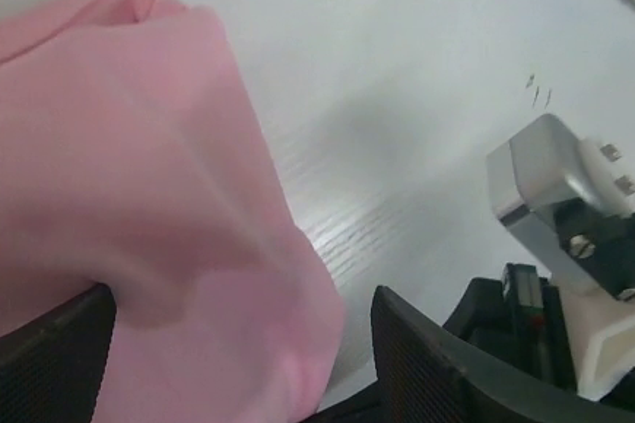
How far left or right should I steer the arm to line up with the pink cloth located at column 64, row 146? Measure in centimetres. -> left 4.8 centimetres
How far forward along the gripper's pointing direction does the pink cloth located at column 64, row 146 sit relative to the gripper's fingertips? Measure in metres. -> ~0.034 metres
